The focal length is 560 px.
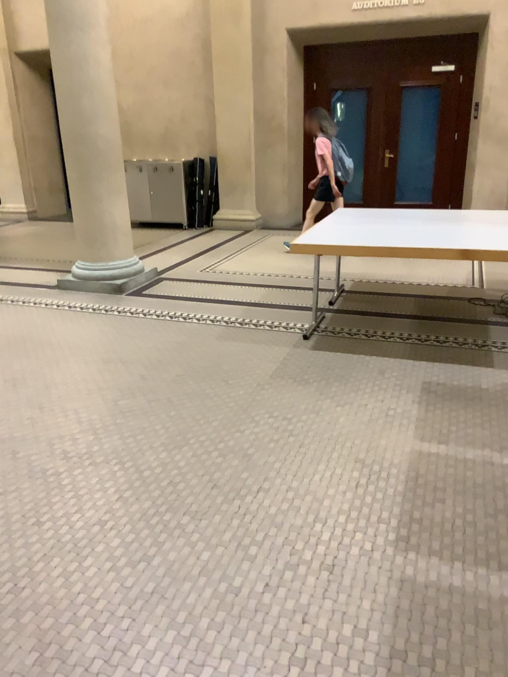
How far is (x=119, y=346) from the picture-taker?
13.3 feet

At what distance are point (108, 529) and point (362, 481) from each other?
1079mm

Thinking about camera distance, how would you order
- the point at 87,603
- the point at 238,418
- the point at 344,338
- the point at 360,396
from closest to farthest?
the point at 87,603 → the point at 238,418 → the point at 360,396 → the point at 344,338

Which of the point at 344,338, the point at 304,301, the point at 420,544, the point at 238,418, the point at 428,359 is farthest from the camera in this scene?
the point at 304,301

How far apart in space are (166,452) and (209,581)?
0.88 metres

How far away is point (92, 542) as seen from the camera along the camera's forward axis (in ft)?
6.98

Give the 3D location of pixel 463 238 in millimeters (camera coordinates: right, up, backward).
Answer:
(1402, 621, -3746)

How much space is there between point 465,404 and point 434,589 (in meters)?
1.42

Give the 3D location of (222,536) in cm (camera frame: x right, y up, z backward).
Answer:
(-12, -78, -213)

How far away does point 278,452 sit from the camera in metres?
2.69

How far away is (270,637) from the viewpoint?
5.62 feet

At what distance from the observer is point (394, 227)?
13.3ft

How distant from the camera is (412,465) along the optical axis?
2.55m

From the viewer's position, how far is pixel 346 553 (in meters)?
2.04

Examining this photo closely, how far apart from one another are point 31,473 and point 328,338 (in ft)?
7.36

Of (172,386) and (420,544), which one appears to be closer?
(420,544)

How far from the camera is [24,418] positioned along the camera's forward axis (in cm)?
308

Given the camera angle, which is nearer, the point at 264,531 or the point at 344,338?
the point at 264,531

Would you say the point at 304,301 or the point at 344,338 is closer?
the point at 344,338

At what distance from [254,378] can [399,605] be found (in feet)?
6.07

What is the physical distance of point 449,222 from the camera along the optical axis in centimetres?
418

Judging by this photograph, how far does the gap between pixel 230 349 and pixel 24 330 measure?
170 centimetres

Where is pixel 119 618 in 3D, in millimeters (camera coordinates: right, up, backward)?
(-426, -917, -1788)
